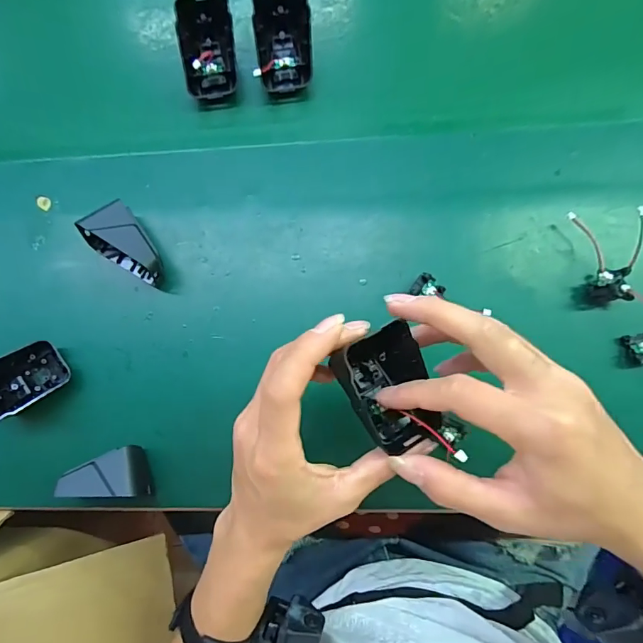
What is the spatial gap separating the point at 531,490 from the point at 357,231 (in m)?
0.23

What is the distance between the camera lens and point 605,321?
372mm

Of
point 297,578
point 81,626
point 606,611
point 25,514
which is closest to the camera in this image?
point 606,611

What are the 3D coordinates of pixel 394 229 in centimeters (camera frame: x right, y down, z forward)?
(5.4, -7.1, 36.9)

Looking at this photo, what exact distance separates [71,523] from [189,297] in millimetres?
261

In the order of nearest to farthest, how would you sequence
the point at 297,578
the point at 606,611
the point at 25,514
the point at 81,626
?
the point at 606,611 < the point at 81,626 < the point at 25,514 < the point at 297,578

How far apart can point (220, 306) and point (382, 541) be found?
1.010ft

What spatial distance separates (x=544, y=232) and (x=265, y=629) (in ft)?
1.21

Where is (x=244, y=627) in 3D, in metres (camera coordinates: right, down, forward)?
(-0.052, 0.204, 0.262)

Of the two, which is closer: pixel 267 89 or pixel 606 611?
pixel 606 611

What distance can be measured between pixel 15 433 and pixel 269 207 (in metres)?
0.28

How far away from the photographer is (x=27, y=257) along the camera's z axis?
0.34 m

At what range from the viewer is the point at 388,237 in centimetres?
36.7

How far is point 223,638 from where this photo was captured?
0.842ft

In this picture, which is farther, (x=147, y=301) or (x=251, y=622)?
(x=147, y=301)

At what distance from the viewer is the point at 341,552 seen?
44.5cm

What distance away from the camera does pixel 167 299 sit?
34.9 cm

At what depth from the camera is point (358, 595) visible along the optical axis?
15.63 inches

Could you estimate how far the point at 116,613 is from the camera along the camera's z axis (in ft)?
1.07

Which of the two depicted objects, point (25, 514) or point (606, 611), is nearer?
point (606, 611)

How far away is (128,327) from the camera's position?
348mm

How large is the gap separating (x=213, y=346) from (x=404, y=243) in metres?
0.17

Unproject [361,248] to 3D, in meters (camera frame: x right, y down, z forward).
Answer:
(0.028, -0.056, 0.364)
